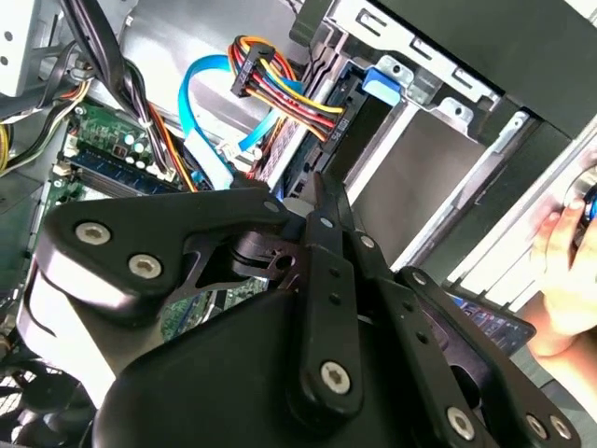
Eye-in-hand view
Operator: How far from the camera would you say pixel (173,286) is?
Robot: 7.1 centimetres
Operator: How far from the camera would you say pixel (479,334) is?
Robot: 10.4 centimetres
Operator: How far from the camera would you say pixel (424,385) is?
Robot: 7.0 centimetres
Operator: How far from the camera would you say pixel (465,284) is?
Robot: 42.3 centimetres
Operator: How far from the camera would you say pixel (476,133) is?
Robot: 16.7 centimetres
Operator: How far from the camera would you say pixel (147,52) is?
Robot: 29.2 centimetres
